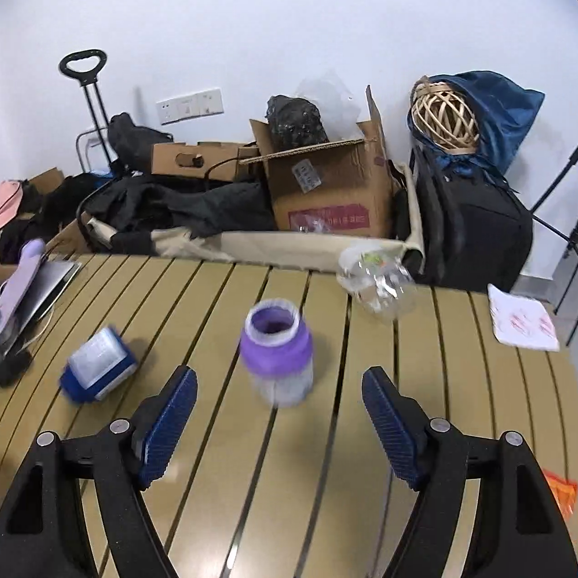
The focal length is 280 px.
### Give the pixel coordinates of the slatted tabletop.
444,373

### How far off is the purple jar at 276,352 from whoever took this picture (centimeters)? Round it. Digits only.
21

